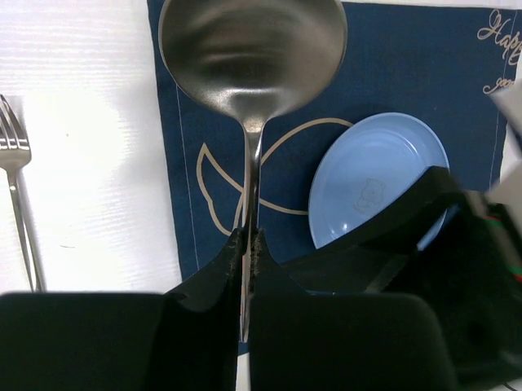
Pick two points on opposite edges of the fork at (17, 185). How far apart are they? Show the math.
Physical size ≈ 14.2 cm
Endpoints: (10, 106), (27, 277)
Size in pixels = √((27 − 10)² + (277 − 106)²) = 172 px
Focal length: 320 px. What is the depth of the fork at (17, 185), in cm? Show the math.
Distance from the camera = focal length × physical size ÷ size in pixels = 320 × 14.2 ÷ 172 = 26.4 cm
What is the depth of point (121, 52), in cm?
26.5
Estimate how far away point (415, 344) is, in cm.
3.1
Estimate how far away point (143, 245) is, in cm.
30.5
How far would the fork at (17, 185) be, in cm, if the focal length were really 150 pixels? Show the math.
Distance from the camera = focal length × physical size ÷ size in pixels = 150 × 14.2 ÷ 172 = 12.4 cm
